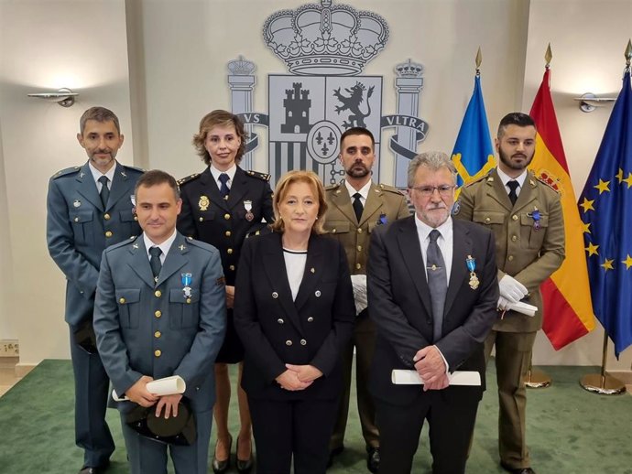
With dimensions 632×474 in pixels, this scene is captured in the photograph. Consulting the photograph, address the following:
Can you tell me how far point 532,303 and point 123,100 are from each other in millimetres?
3172

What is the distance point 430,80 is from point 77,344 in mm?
3154

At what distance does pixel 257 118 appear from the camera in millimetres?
4246

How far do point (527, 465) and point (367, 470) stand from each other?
821mm

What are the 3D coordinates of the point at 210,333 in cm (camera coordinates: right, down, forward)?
(-42, 38, 210)

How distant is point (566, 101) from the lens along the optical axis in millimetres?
3977

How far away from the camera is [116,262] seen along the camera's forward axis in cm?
205

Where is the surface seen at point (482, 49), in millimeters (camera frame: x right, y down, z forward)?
(1306, -1472, 4180)

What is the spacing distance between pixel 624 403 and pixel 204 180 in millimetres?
3220

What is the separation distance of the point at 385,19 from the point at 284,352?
3.02 meters

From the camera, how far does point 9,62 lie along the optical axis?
3.93m

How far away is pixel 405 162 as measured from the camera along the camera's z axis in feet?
14.1

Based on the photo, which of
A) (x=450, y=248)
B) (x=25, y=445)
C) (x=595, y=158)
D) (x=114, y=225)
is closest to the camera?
(x=450, y=248)

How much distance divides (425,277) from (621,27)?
3.08 m

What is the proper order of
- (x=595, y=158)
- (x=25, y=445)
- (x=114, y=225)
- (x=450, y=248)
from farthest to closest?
(x=595, y=158) → (x=25, y=445) → (x=114, y=225) → (x=450, y=248)

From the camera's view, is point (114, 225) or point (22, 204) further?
point (22, 204)

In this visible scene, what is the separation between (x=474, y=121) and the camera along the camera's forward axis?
3984 millimetres

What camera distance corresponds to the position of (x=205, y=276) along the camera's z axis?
2.11 m

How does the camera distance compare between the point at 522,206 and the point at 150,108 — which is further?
the point at 150,108

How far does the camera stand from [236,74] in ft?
13.8

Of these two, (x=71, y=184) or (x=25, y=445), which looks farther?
(x=25, y=445)

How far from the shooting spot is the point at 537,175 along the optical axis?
3.83m

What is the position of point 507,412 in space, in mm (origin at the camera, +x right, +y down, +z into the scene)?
(978, 894, 2711)
